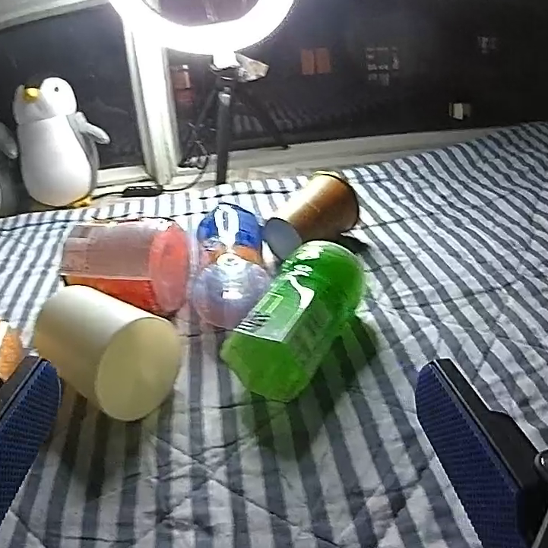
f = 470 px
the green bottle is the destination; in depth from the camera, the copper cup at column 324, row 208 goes closer
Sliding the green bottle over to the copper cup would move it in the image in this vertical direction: up.
